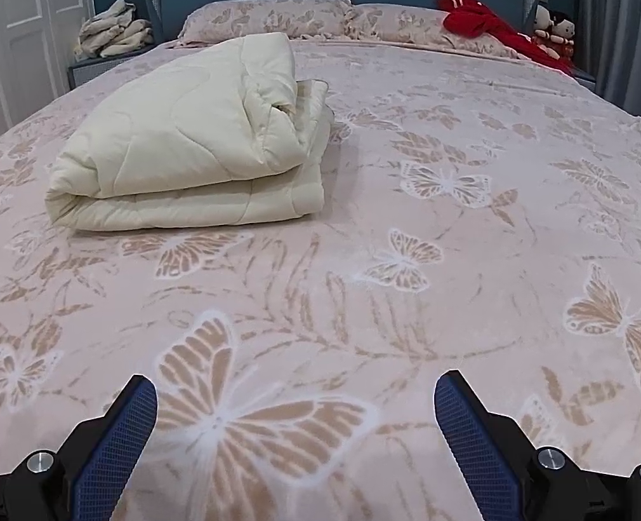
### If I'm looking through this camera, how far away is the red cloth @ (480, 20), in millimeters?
1276

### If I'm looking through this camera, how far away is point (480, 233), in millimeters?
340

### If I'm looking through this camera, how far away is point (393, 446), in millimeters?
187

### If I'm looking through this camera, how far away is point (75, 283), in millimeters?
279

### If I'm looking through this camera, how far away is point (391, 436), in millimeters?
191

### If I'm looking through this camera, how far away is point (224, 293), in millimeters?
274

